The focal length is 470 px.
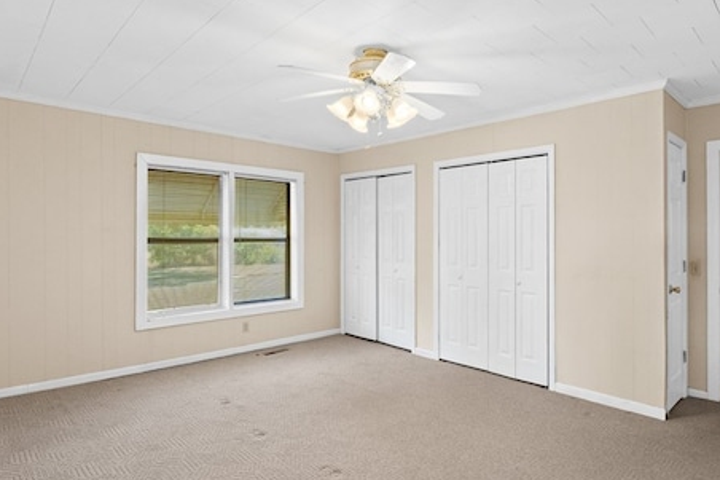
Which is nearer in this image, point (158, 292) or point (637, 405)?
point (637, 405)

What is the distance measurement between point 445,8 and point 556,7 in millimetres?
570

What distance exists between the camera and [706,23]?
241 cm

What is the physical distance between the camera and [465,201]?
4.84 m

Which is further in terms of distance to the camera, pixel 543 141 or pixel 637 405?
pixel 543 141

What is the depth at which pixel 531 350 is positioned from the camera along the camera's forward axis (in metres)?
4.25

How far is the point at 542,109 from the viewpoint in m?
4.13

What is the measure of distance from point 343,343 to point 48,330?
9.77 feet

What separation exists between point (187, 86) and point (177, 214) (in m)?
1.80

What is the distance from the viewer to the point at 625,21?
2.44 m

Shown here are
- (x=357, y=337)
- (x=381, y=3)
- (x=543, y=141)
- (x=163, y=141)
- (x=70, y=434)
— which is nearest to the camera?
(x=381, y=3)

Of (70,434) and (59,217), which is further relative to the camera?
(59,217)

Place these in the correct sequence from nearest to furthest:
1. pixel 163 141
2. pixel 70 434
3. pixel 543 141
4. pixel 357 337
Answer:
pixel 70 434 < pixel 543 141 < pixel 163 141 < pixel 357 337

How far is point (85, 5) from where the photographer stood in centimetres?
255

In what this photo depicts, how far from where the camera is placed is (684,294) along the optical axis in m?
3.77

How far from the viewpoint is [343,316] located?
21.2ft

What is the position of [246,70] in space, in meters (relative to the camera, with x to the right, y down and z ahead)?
(-0.80, -1.20, 3.44)

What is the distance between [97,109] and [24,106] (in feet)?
1.76

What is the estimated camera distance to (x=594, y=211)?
3810 millimetres

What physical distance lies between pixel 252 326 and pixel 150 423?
211 cm

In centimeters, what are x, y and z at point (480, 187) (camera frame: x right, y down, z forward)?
(124, -54, 470)

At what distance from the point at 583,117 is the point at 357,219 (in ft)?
10.3

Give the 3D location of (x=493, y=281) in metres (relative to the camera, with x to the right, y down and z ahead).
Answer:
(1.35, 0.42, 4.60)
